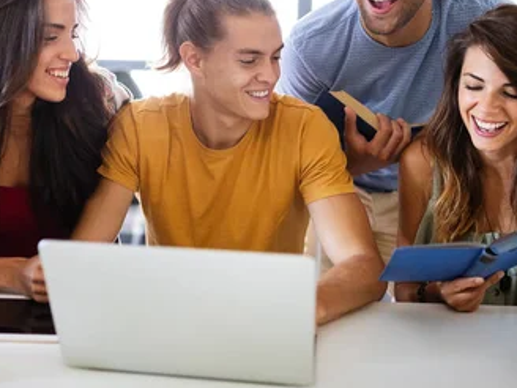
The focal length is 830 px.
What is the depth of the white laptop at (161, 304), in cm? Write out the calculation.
Edge pixels: (49, 306), (314, 321)
Real size: about 32.5 cm
Apparent size = sqrt((314 - 49)^2 + (321 - 306)^2) = 265 px
Depth = focal length * real size / apparent size = 830 * 32.5 / 265 = 101.8 cm
